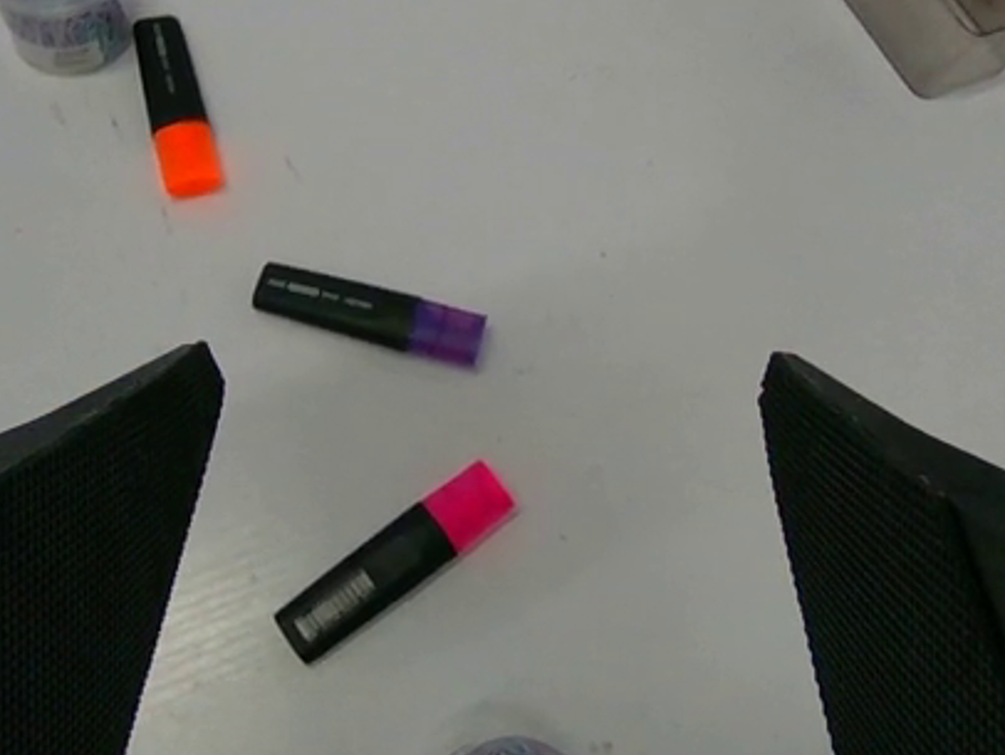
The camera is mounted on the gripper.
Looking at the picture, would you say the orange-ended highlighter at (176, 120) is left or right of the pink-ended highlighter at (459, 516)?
left
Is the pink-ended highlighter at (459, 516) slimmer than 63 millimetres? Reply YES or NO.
YES
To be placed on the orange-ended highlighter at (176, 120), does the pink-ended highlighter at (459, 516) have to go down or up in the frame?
up
